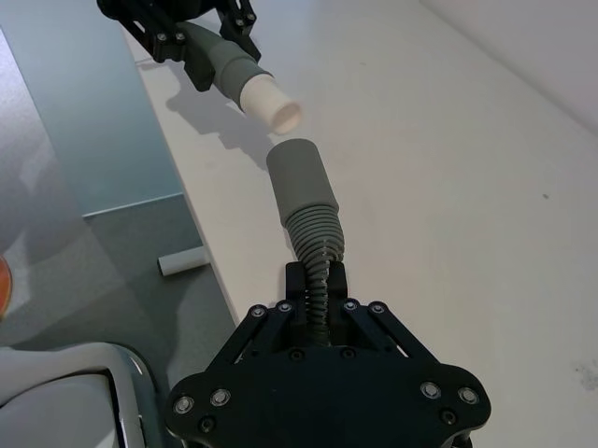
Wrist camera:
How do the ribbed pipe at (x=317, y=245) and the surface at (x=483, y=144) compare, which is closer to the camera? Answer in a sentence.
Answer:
Looking at the ribbed pipe at (x=317, y=245) and the surface at (x=483, y=144), the camera sits closer to the ribbed pipe at (x=317, y=245).
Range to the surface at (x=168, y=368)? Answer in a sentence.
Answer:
The distance between the lens and the surface at (x=168, y=368) is 43.2 in.
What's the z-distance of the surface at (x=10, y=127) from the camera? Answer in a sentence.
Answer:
Along the camera's viewing axis, the surface at (x=10, y=127) is 63.0 in out.
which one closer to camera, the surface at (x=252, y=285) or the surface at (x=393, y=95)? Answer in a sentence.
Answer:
Between the surface at (x=252, y=285) and the surface at (x=393, y=95), the one that comes first in depth is the surface at (x=252, y=285).
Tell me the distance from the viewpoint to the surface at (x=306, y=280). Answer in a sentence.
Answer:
The range from the camera to the surface at (x=306, y=280) is 6.5 in.
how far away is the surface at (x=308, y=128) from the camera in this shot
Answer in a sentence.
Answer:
The surface at (x=308, y=128) sits 15.6 in from the camera.
